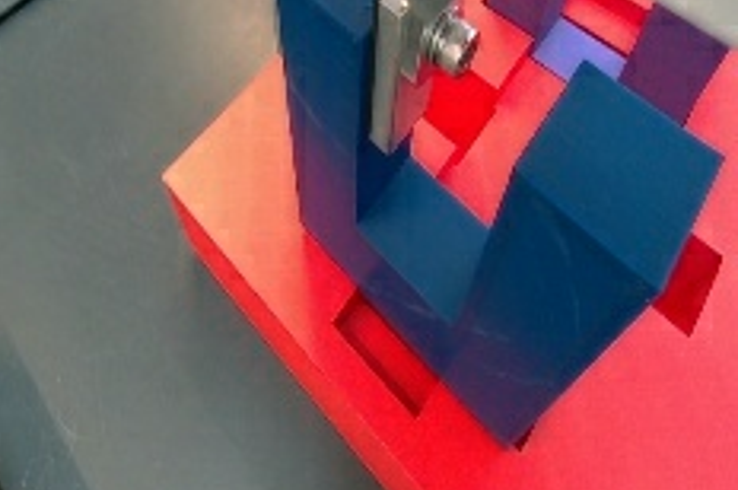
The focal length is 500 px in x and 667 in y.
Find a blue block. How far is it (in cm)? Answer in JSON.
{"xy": [599, 214], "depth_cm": 9.4}
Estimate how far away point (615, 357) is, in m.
0.180
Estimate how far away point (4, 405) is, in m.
0.241
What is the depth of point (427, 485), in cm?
16.6
